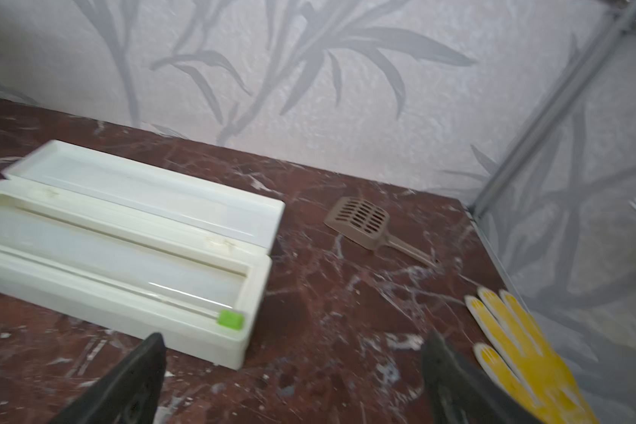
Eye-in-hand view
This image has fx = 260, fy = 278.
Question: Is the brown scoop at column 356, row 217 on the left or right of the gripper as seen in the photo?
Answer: right

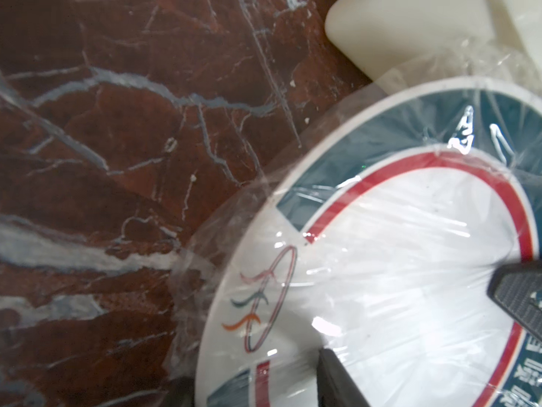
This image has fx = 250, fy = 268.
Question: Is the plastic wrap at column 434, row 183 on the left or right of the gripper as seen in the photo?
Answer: right

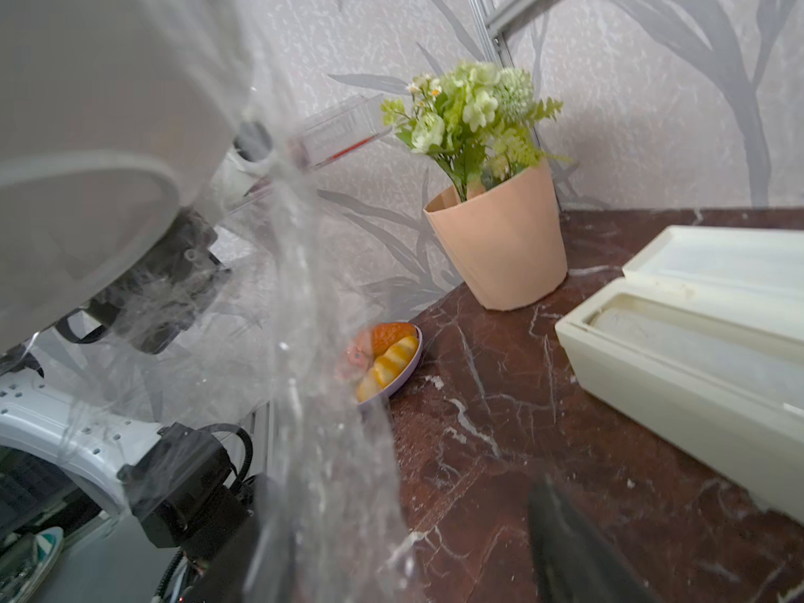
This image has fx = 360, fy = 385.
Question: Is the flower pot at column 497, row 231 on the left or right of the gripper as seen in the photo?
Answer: right

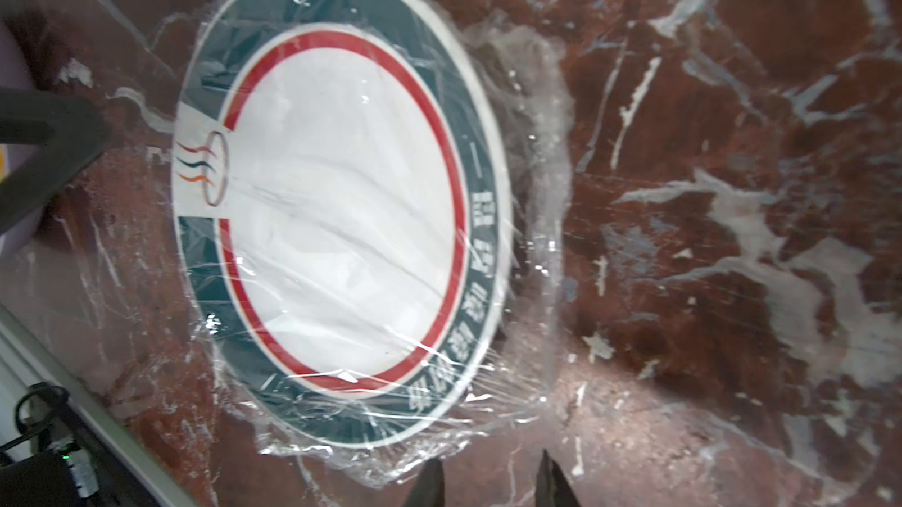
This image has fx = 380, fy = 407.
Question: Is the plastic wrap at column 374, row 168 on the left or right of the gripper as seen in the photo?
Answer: left

